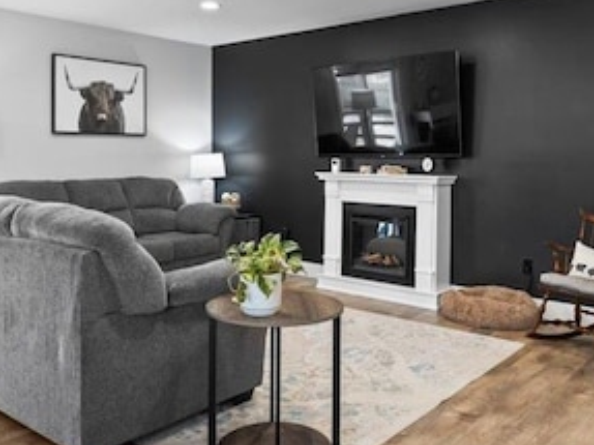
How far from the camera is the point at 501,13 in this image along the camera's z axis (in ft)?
16.0

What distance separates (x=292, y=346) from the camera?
4102mm

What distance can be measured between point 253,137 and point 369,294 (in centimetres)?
227

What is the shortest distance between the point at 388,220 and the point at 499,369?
206cm

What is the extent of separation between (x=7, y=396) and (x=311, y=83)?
4267 mm

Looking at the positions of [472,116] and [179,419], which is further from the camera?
[472,116]

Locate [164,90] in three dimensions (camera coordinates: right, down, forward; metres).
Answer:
(-1.42, -1.44, 6.72)

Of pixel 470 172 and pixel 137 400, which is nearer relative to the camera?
pixel 137 400

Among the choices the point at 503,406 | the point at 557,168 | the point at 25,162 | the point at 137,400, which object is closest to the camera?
the point at 137,400

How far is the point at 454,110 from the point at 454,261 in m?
1.27

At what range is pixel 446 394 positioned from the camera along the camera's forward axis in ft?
11.0

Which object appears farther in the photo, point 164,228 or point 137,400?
point 164,228

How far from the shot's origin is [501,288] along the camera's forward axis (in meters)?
4.98

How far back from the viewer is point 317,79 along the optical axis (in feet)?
19.6

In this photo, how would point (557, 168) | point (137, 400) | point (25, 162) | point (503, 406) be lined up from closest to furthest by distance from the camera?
point (137, 400) → point (503, 406) → point (557, 168) → point (25, 162)

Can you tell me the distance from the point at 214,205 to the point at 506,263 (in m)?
2.71

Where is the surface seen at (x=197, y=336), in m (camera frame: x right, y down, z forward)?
(-0.43, 0.48, 2.81)

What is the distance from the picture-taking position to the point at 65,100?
19.2 feet

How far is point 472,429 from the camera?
2.96 meters

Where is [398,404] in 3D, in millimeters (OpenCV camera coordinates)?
(496, 869, 3210)

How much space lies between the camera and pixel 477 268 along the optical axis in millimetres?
5241

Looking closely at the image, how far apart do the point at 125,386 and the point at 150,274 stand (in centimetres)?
45

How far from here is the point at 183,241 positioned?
573cm
